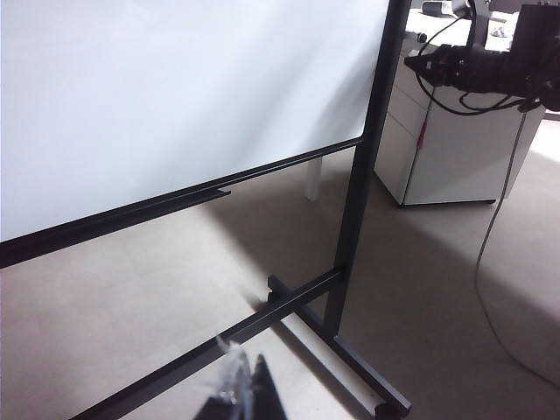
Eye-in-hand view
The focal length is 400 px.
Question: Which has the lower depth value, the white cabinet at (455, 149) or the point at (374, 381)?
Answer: It looks like the point at (374, 381) is nearer.

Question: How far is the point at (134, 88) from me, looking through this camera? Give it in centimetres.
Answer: Looks like 43.0 cm.

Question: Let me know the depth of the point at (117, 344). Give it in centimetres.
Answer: Around 117.3 cm.

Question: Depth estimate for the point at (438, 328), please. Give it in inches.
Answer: 50.7 in from the camera.

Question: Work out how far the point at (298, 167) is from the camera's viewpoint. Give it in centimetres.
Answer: It's roughly 214.5 cm from the lens.

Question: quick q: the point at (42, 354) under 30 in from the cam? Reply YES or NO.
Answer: NO

